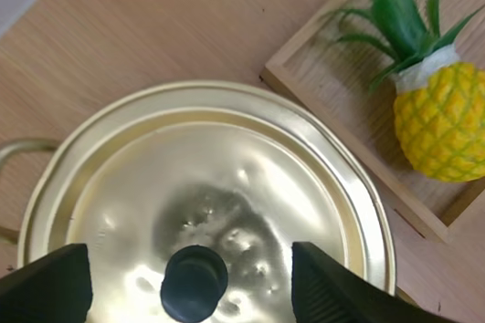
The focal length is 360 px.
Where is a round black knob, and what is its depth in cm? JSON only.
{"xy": [193, 283], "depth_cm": 13.6}
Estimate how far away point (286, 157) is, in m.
0.17
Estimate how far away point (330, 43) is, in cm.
23.6
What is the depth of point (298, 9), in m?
0.24
